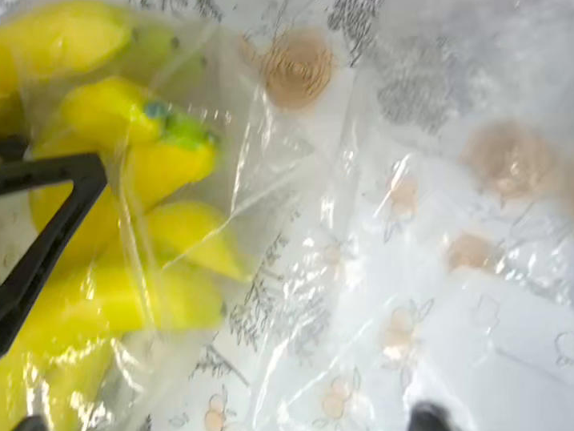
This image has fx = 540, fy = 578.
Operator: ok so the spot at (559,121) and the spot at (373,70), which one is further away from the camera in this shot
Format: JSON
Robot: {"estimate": "spot at (373,70)"}
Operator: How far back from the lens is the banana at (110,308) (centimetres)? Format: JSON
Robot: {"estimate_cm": 23.2}
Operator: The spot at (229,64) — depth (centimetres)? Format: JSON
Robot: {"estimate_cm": 28.9}
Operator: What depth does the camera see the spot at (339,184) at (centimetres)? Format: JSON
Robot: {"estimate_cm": 25.6}
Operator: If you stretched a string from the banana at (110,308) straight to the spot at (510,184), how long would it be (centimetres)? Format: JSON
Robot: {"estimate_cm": 17.1}
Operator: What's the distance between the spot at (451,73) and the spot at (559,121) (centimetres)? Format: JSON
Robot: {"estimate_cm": 4.5}
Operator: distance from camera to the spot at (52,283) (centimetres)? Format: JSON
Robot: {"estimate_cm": 23.2}
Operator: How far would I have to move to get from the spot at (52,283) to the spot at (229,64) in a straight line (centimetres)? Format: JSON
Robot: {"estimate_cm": 14.0}
